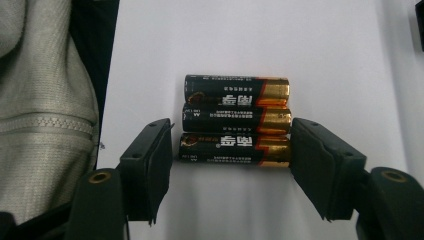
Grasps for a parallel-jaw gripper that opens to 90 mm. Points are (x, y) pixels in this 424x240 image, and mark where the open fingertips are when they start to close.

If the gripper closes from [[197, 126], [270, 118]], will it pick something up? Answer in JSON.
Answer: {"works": false, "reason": "too_narrow"}

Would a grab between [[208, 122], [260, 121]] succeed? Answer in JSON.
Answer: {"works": false, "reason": "too_narrow"}

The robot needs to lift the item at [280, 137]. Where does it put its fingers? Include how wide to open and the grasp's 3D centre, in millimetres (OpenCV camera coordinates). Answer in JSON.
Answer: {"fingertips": [[161, 119], [309, 124]], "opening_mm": 73, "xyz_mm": [11, 1, 107]}

